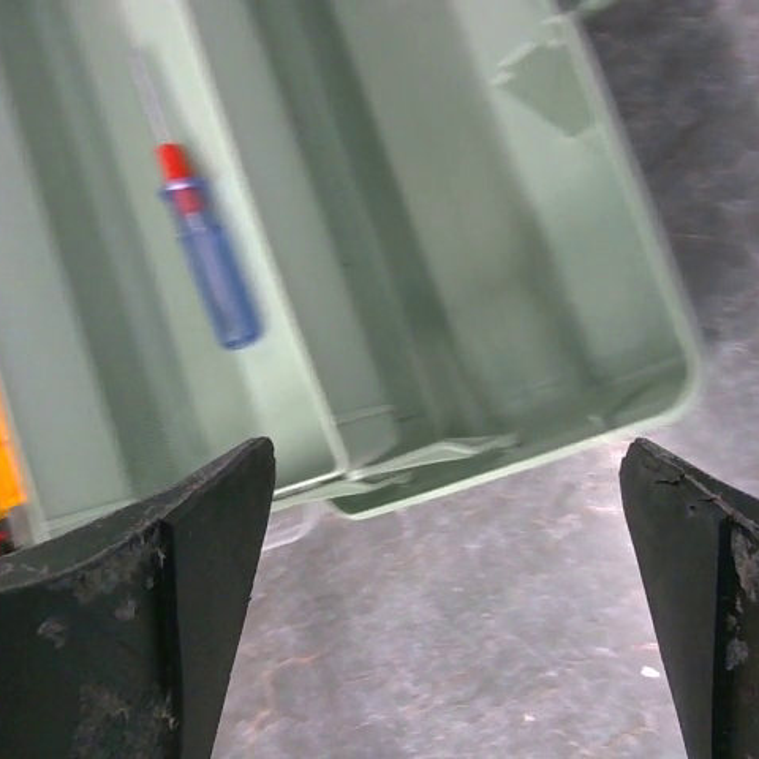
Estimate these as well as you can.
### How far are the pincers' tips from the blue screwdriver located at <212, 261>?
23.5 centimeters.

